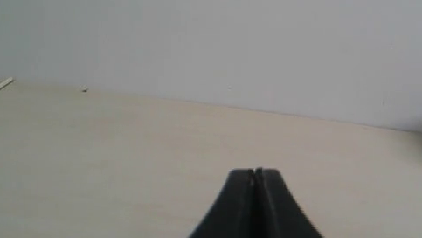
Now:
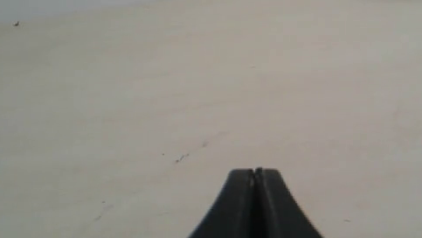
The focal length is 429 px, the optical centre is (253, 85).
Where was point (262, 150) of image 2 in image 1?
out of view
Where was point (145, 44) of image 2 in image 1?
[193, 143]
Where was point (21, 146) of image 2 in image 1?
[57, 211]
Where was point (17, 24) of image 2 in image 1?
[85, 90]
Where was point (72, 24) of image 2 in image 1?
[133, 104]
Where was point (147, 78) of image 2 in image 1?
[188, 177]
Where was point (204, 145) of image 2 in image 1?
out of view
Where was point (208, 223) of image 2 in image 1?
on the gripper
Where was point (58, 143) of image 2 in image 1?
[91, 219]
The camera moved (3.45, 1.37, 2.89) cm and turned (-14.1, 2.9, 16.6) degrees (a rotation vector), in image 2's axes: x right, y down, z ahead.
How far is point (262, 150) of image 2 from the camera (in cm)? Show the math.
Same point in image 1: out of view, so can't triangulate
Depth by eye ~ 37.5 cm
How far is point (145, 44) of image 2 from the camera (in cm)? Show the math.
Same point in image 1: (193, 143)
Lens distortion: small
With the camera's turn undone = (193, 143) rotated by (14.1, -2.9, -16.6) degrees = (175, 56)
Parallax in x = 175 - 145 = 30 px
Pixels from centre = 175 - 253 = -78 px
Depth = (focal length * move right - pixels from centre * move ahead) / parallax = (429 * 3.45 - (-78) * 2.89) / 30 = (1480.05 - (-225.42)) / 30 = 1705.47 / 30 = 56.8 cm
